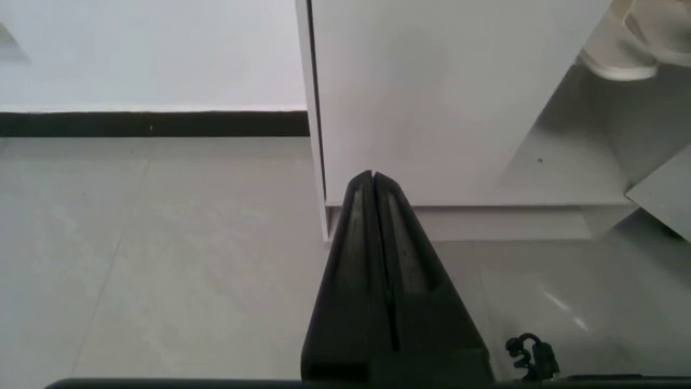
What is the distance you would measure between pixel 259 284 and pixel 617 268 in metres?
0.530

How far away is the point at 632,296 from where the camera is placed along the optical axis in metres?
0.491

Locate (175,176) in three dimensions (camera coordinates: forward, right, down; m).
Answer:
(0.594, -0.280, -0.039)

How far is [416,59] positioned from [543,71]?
106 mm

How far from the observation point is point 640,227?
21.58 inches

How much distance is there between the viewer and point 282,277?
1.662 feet

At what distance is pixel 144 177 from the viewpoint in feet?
1.943

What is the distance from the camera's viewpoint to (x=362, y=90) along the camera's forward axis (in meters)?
0.293

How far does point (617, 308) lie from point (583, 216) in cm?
13.6

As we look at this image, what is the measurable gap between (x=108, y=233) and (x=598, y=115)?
2.442ft

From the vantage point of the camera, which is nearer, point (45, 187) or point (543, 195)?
point (543, 195)

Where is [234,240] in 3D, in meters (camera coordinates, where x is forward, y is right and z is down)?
(0.535, -0.161, 0.063)

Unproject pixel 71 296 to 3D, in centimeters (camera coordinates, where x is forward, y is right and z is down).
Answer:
(49.1, -37.9, 13.7)

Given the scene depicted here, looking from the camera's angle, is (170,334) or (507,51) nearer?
(507,51)

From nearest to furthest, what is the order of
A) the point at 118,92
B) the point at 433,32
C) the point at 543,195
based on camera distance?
the point at 433,32, the point at 543,195, the point at 118,92

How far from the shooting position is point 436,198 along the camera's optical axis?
43.3cm

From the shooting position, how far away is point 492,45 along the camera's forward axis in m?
0.261

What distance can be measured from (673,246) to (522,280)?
25.7 cm

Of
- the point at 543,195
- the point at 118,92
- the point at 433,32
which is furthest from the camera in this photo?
the point at 118,92

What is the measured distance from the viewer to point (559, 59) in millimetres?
269

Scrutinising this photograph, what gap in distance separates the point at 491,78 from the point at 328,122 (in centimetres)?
14.3

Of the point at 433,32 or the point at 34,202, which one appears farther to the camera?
the point at 34,202

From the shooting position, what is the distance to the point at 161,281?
1.646 feet
